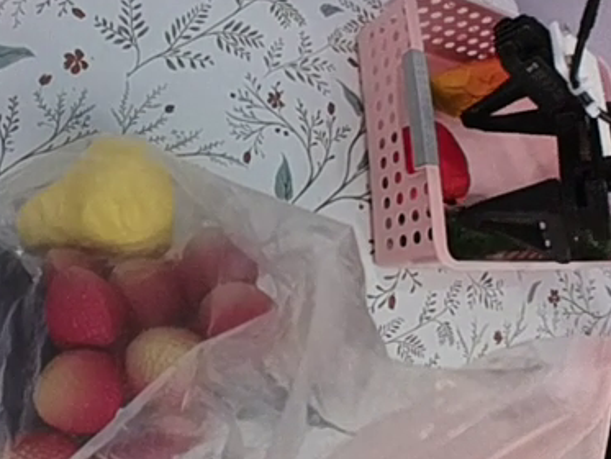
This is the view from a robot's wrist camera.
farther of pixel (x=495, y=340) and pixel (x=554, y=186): Pixel (x=495, y=340).
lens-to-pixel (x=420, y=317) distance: 42.7 cm.
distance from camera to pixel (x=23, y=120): 29.8 cm.
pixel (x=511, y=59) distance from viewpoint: 26.6 cm.
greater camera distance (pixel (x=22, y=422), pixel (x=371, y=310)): Pixel (x=371, y=310).
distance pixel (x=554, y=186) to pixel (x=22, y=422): 29.9 cm.
